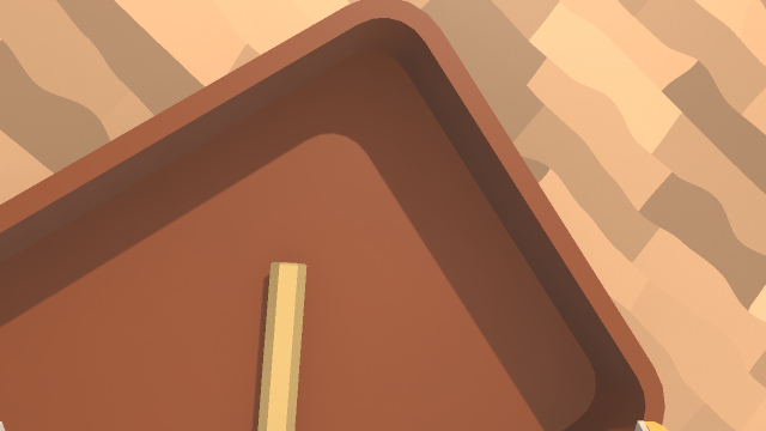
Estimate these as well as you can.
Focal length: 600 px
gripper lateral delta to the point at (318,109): 0.3 centimeters to the left
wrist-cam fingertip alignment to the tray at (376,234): 0.8 centimeters to the right, 1.5 centimeters up
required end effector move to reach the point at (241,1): 1.9 centimeters to the left, 5.7 centimeters up, 5.9 centimeters forward
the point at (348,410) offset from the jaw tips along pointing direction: 2.1 centimeters
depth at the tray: 12.0 centimeters
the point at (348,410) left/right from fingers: 0.3 centimeters to the right
